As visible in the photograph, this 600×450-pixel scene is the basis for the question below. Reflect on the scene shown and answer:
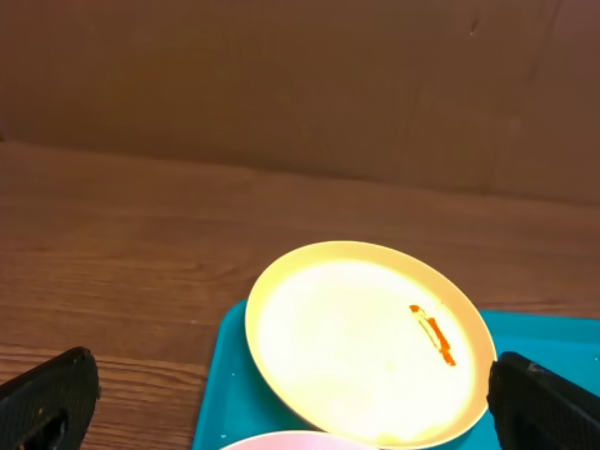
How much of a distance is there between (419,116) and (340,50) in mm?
143

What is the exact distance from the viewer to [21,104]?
580 mm

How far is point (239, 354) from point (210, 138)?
0.379 meters

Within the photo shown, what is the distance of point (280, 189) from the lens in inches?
21.82

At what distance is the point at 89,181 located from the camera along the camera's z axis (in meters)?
0.506

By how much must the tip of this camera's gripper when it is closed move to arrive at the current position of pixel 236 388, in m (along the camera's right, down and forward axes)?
(-0.041, 0.077, 0.180)

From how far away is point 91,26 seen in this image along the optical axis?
51.8 cm

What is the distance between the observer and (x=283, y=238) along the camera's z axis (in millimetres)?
449

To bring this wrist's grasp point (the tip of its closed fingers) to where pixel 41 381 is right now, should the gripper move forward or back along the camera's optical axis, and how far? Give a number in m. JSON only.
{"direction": "back", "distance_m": 0.020}

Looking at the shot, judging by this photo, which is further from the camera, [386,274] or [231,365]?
[386,274]

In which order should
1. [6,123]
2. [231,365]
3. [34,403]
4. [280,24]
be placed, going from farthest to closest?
[6,123]
[280,24]
[231,365]
[34,403]

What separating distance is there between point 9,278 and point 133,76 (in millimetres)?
325

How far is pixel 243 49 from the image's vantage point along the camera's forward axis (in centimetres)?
52.4

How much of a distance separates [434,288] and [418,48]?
1.074ft

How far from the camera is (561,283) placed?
0.441 m

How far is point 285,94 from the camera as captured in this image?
0.553 meters

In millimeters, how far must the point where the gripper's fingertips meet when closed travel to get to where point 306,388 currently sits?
196

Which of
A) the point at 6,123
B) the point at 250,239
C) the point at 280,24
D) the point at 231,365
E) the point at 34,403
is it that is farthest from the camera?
the point at 6,123

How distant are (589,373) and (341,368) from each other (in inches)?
8.12

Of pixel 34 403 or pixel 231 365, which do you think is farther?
pixel 231 365

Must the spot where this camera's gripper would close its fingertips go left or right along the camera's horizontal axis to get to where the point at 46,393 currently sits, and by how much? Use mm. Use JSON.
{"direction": "left", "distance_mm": 46}

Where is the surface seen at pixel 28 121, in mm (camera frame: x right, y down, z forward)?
(-404, -154, 593)

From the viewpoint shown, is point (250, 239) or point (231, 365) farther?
point (250, 239)

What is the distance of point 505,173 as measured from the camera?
612 millimetres

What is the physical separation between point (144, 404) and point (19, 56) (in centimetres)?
52.8

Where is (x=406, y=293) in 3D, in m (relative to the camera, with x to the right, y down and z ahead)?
(0.093, 0.059, 0.354)

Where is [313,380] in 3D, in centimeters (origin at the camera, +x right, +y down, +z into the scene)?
(0.9, 10.8, 28.2)
